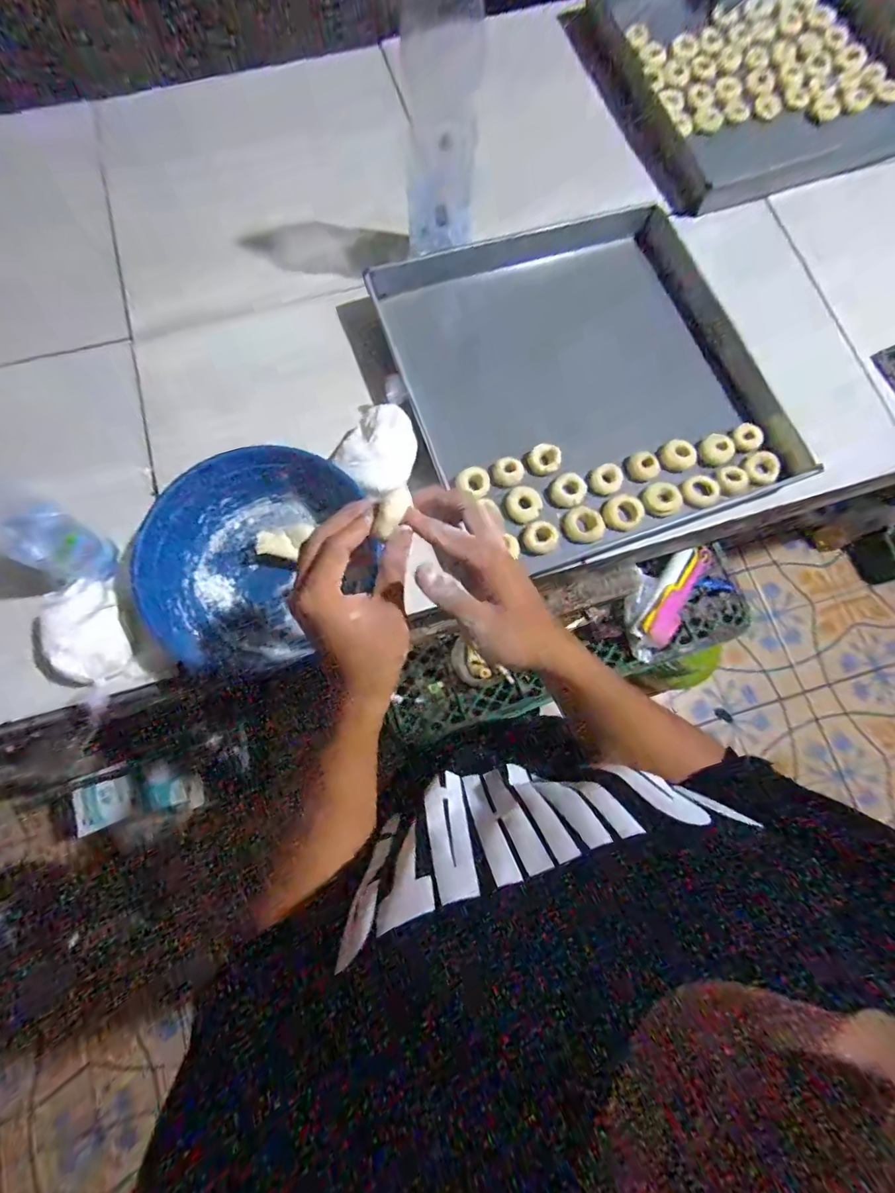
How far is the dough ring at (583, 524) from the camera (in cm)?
59.2
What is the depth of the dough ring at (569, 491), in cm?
60.4
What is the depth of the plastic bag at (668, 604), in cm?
72.2
